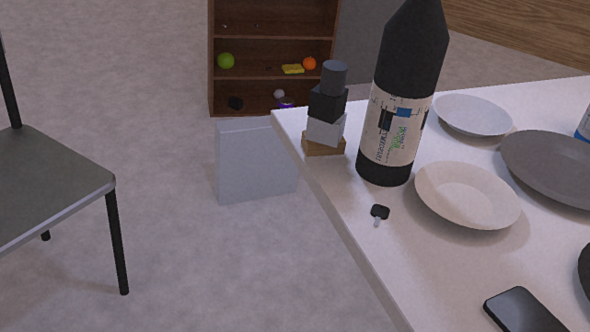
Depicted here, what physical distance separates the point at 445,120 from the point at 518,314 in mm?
431

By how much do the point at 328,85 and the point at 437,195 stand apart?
23.4cm

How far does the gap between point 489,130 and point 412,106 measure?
321mm

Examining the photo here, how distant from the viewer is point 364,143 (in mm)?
735

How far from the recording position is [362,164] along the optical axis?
0.751 meters

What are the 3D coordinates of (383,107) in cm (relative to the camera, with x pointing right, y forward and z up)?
(12.4, 67.6, 8.2)

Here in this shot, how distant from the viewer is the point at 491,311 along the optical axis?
0.570m

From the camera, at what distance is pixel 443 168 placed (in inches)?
30.47

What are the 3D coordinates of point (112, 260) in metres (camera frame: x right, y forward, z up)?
(-0.608, 1.694, -0.316)

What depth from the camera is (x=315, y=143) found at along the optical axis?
77.8 cm

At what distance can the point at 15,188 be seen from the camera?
4.130ft

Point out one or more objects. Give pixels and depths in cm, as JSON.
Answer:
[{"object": "plate", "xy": [468, 195], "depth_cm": 74.5}, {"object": "cylinder", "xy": [333, 77], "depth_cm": 71.0}, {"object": "cube", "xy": [327, 106], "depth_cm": 73.7}]

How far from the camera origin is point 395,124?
0.681 metres

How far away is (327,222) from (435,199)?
1.225 metres

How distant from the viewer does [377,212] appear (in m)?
0.694
